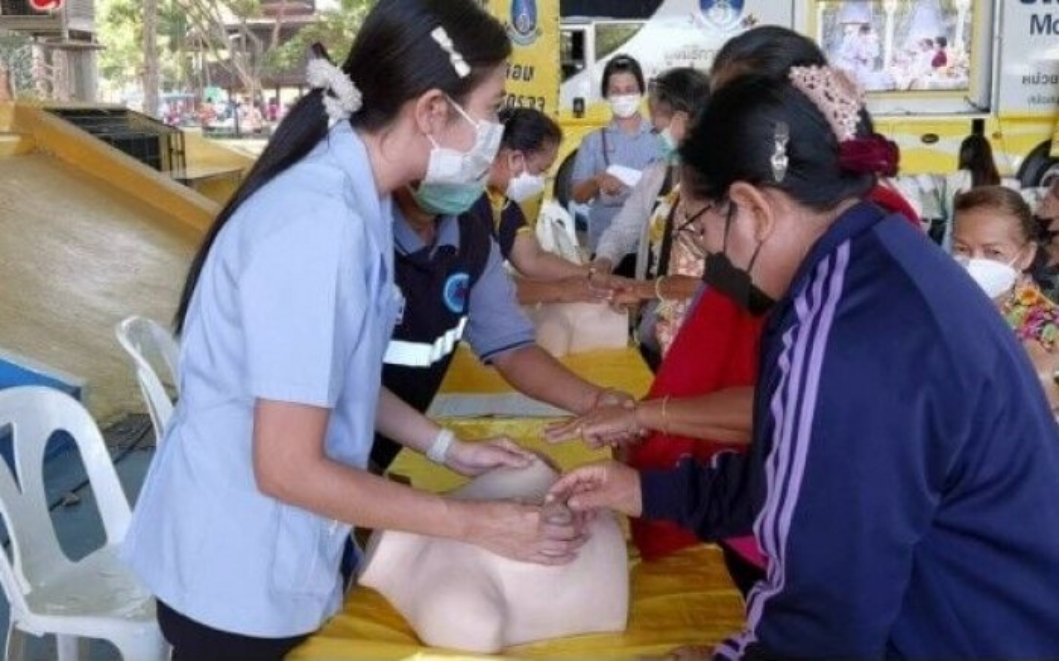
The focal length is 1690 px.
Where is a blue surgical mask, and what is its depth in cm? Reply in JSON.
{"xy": [448, 197], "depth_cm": 245.6}
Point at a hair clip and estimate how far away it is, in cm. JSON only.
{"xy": [832, 97], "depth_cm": 194.4}
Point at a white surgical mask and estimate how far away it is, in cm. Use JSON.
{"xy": [465, 161], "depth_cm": 224.0}
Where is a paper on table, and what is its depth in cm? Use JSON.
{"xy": [490, 407], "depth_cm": 362.8}
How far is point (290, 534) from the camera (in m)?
2.09
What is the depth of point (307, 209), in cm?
198.5
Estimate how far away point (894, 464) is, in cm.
177.2
